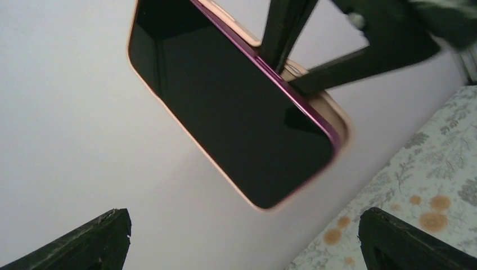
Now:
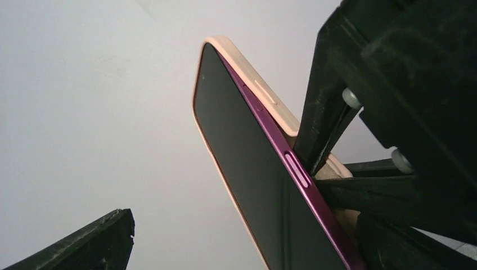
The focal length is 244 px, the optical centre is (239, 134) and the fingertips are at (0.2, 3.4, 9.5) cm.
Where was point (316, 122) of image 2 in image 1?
[282, 15]
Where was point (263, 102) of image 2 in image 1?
[223, 19]
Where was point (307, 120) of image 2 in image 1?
[273, 17]
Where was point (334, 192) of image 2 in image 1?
[297, 83]
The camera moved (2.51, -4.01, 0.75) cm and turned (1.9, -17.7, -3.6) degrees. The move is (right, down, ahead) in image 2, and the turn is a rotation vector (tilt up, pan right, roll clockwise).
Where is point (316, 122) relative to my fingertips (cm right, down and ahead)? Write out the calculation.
Match in image 1: (282, 15)
Lens distortion: small
Without the rotation = (282, 15) rotated by (-1.9, 17.7, 3.6) degrees = (374, 18)
Parallax in y = 18 - 122 = -104 px
Pixels from centre = 18 - 134 = -116 px
Depth = (focal length × move down - pixels from centre × move ahead) / parallax = (244 × (-4.01) - (-116) × 0.75) / (-104) = (-978.44 - (-87)) / (-104) = -891.44 / (-104) = 8.6 cm
Right of the camera = (x - centre x) × depth / focal length = (316 - 239) × 8.6 / 244 = 2.7 cm
Down from the camera = (y - centre y) × depth / focal length = (122 - 134) × 8.6 / 244 = -0.4 cm
From the fingertips = (right, down, depth) - fingertips = (2.7, -0.4, 8.6) - (0.2, 3.4, 9.5) = (2.5, -3.8, -0.9) cm
Is that point where the fingertips would close? no
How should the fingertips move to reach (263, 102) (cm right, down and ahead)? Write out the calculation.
Match in image 1: (223, 19)
Lens distortion: small
Without the rotation = (223, 19) rotated by (-1.9, 17.7, 3.6) degrees = (306, 27)
Parallax in y = 27 - 102 = -75 px
Pixels from centre = 27 - 134 = -107 px
Depth = (focal length × move down - pixels from centre × move ahead) / parallax = (244 × (-4.01) - (-107) × 0.75) / (-75) = (-978.44 - (-80.25)) / (-75) = -898.19 / (-75) = 12.0 cm
Right of the camera = (x - centre x) × depth / focal length = (263 - 239) × 12.0 / 244 = 1.2 cm
Down from the camera = (y - centre y) × depth / focal length = (102 - 134) × 12.0 / 244 = -1.6 cm
From the fingertips = (right, down, depth) - fingertips = (1.2, -1.6, 12.0) - (0.2, 3.4, 9.5) = (1.0, -5.0, 2.5) cm
Is that point where the fingertips would close? no
